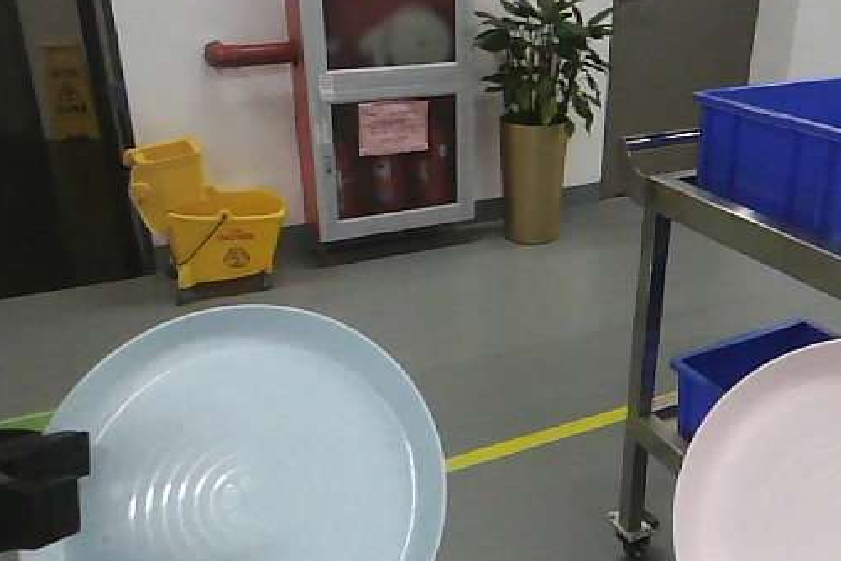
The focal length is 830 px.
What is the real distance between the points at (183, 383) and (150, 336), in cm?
2.8
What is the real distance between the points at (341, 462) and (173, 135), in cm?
317.3
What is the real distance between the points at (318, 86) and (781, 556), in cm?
304.0
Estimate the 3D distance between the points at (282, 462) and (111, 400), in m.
0.09
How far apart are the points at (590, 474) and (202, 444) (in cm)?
186.4
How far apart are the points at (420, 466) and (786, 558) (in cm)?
17.6
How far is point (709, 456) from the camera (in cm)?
40.3
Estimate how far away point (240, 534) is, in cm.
38.2
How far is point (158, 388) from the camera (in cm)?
40.6
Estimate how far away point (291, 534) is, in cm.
38.5
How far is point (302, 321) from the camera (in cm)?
41.1
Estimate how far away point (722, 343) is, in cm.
164.3
